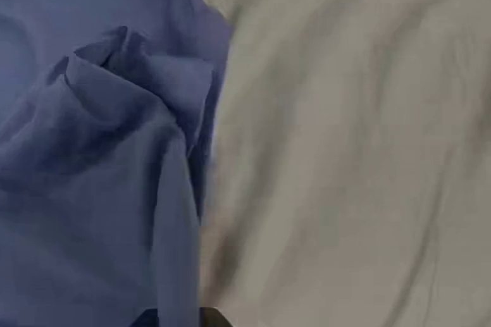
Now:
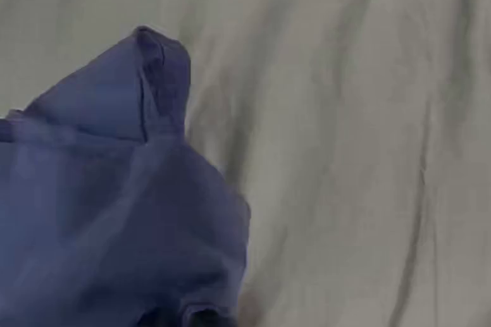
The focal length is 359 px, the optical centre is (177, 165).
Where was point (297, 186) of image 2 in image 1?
[323, 189]
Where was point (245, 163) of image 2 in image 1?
[278, 156]
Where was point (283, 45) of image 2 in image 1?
[330, 46]
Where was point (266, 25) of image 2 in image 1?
[317, 22]
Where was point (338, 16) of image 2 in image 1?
[386, 30]
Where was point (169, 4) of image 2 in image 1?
out of view
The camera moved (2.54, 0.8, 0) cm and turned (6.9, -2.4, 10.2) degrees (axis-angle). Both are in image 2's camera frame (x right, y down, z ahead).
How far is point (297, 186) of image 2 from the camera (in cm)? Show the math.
In image 1: (323, 189)
Lens distortion: too large to triangulate
Depth by eye ~ 16.5 cm
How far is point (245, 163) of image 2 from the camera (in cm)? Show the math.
In image 1: (278, 156)
Lens distortion: small
Corrected for the turn = (278, 156) rotated by (-6.9, 2.4, -10.2) degrees = (295, 180)
Disparity in x = 295 - 245 = 50 px
Pixels from centre = 295 - 177 = 118 px
Depth = (focal length * move right - pixels from centre * move ahead) / disparity = (359 * 2.54 - 118 * 0) / 50 = (911.86 - 0) / 50 = 911.86 / 50 = 18.2 cm
